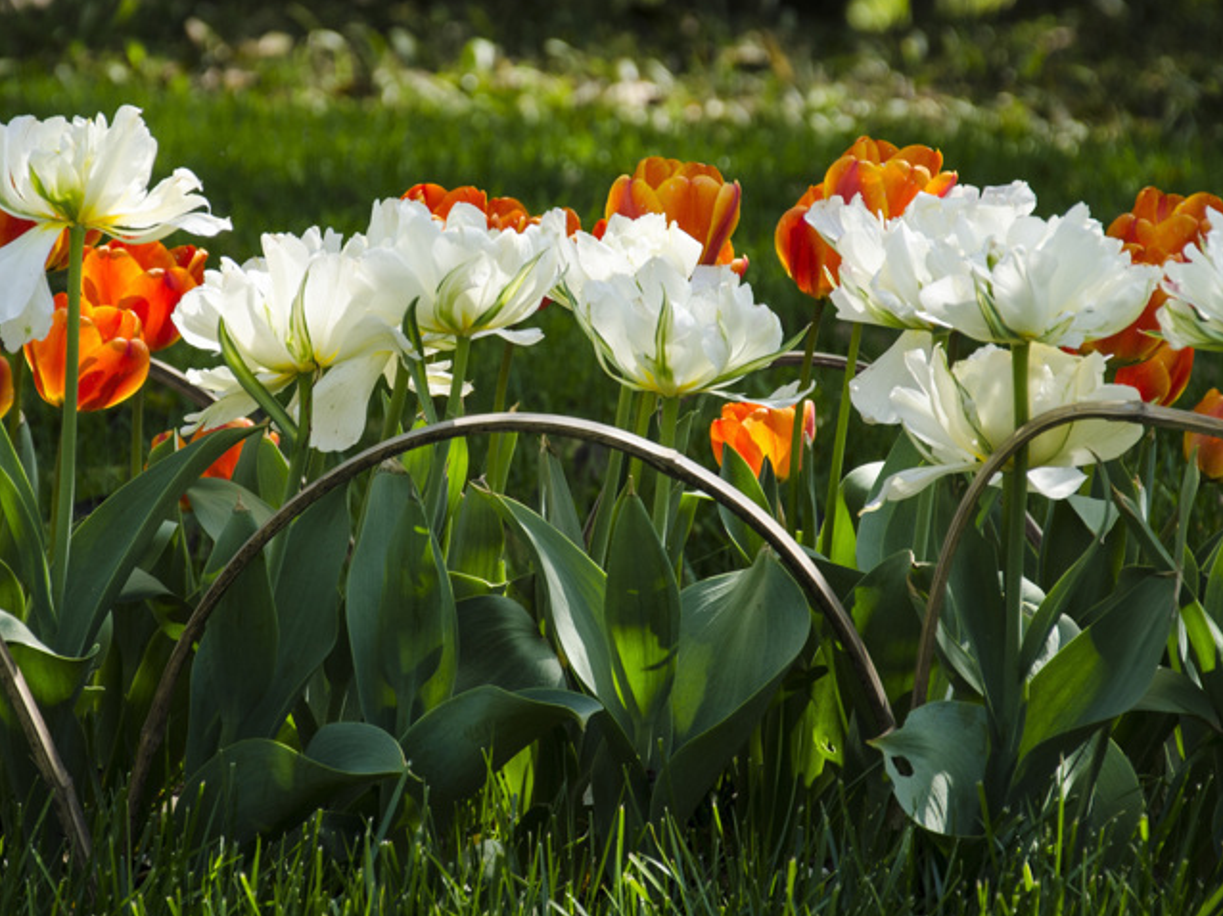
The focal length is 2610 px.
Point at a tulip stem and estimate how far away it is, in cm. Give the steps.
Location: (1013, 558)
Opposite edges: (1003, 755), (1022, 342)
Size in the image = sqrt((1022 - 1003)**2 + (755 - 342)**2) = 413 px
Actual size ~ 24.2 cm
Depth = focal length * actual size / size in the image = 2610 * 24.2 / 413 = 152.9 cm
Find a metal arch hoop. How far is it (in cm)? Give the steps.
Location: (501, 426)
Opposite edges: (204, 593), (783, 529)
Size in the image = sqrt((783 - 204)**2 + (593 - 529)**2) = 583 px
Actual size ~ 31.8 cm
Depth = focal length * actual size / size in the image = 2610 * 31.8 / 583 = 142.4 cm
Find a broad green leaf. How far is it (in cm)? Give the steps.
Location: (727, 673)
Opposite edges: (673, 813), (771, 552)
Size in the image = sqrt((771 - 673)**2 + (813 - 552)**2) = 279 px
Actual size ~ 16.6 cm
Depth = focal length * actual size / size in the image = 2610 * 16.6 / 279 = 155.3 cm
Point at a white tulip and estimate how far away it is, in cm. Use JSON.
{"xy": [69, 204], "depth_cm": 153.1}
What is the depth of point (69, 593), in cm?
160.6
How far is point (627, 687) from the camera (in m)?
1.569
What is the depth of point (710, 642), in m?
1.566
